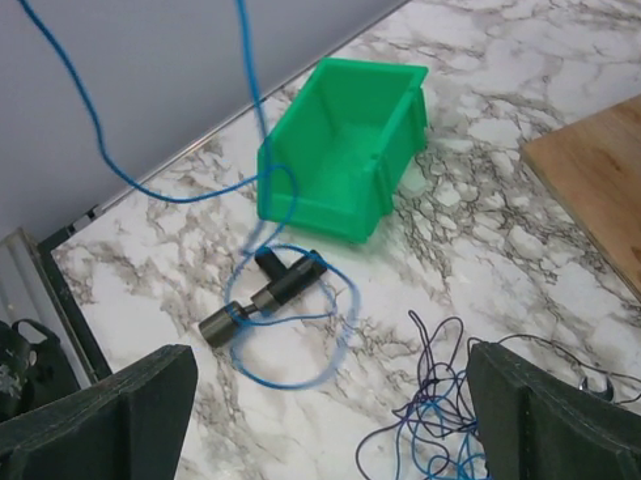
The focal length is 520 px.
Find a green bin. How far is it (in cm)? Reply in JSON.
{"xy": [349, 134], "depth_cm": 58.3}
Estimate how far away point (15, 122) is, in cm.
55.5
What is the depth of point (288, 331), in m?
0.470
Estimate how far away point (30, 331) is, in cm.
52.2
